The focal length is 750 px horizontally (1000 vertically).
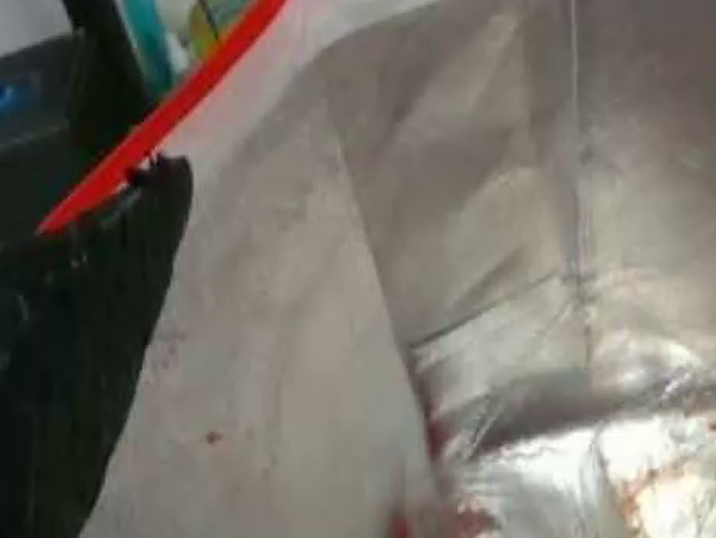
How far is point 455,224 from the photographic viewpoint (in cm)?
37.1

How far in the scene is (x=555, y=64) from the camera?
1.086ft

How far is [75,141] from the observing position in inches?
26.89

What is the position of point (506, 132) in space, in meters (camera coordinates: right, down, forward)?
(0.070, -0.048, 0.350)

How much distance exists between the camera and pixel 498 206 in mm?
372

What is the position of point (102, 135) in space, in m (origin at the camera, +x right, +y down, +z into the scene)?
(-0.238, -0.096, 0.740)

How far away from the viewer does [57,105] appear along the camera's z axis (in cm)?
68.7

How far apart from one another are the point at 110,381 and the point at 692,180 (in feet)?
1.071

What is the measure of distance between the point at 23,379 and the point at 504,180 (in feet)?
0.990

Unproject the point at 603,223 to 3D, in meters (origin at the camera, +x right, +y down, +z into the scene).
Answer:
(0.126, -0.017, 0.379)

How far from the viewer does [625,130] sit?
0.349m

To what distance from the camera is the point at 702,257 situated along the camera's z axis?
38.2 centimetres

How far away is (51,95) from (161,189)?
0.638m

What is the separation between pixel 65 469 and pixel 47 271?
0.018 m

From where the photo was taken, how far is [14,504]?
0.085 meters

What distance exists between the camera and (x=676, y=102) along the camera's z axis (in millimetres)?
339
